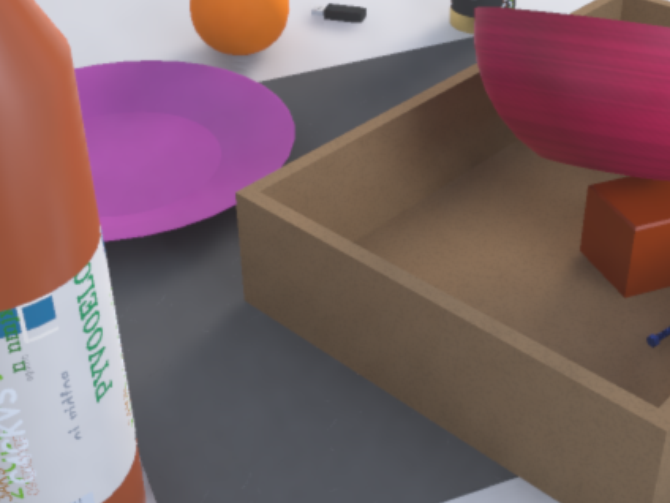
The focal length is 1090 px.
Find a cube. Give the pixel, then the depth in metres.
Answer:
(645,233), 0.602 metres

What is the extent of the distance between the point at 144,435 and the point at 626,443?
0.23 m

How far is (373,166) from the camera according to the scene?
660 millimetres

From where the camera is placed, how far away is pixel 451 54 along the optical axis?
89.3 centimetres

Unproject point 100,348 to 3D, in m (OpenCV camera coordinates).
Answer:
(-0.093, 0.039, 0.432)

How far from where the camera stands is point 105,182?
737 millimetres

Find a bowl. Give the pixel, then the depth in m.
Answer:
(628, 90), 0.536 m

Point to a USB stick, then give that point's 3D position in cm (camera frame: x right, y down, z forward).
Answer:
(340, 13), at (0.5, -20.9, 95.1)

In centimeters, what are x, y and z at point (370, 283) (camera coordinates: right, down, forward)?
(1.8, 1.6, 54.1)

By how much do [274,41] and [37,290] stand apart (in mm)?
539

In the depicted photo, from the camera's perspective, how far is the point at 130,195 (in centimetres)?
72.3

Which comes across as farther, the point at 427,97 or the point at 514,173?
the point at 514,173

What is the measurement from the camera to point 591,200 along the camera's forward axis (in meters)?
0.64

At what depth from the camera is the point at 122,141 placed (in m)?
0.78

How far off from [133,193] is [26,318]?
0.34 m

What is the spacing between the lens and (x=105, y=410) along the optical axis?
0.45 m

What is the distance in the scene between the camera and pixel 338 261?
1.810 ft

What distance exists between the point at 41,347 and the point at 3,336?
0.02 metres
